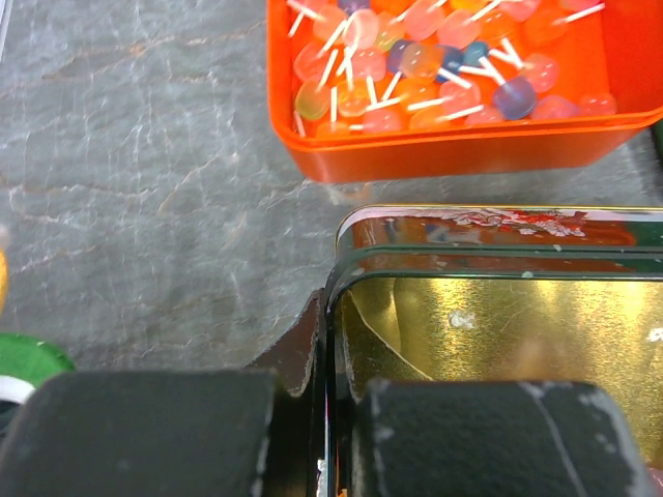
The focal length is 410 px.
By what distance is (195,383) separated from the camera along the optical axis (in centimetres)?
3.4

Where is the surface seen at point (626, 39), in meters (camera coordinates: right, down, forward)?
(0.151, -0.110, 0.211)

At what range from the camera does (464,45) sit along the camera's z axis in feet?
0.773

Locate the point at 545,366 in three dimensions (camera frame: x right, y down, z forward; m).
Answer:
(0.082, 0.046, 0.159)

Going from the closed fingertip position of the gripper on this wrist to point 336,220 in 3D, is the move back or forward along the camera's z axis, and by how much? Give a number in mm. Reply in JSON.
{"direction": "forward", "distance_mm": 91}

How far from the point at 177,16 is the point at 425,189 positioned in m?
0.204

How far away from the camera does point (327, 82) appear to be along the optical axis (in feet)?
0.792

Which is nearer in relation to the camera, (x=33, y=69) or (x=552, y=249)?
(x=552, y=249)

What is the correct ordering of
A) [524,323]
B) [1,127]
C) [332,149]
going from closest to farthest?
[524,323] < [332,149] < [1,127]

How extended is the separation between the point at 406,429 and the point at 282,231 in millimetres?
216

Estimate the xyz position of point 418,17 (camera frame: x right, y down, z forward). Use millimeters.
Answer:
(48, -140, 241)

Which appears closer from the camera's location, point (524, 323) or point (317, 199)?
point (524, 323)

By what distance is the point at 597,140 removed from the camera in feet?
0.621

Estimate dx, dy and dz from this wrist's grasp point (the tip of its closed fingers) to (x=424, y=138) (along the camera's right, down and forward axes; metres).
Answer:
(0.041, -0.070, 0.037)

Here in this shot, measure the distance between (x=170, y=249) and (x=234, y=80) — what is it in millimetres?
115

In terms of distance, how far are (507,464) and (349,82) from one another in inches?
9.39

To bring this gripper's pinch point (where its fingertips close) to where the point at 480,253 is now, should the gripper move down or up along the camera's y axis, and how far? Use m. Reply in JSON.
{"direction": "up", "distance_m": 0.018}

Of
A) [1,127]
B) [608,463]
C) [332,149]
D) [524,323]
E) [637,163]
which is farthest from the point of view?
[1,127]

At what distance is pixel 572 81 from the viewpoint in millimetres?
231

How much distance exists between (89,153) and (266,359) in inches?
9.80

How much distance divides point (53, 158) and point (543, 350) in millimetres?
307

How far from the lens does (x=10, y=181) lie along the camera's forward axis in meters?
0.269

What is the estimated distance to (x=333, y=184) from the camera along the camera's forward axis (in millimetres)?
243

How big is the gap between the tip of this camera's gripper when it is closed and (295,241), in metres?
0.097

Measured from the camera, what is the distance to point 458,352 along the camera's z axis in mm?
158

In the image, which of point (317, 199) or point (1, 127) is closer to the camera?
point (317, 199)

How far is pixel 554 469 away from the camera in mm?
29
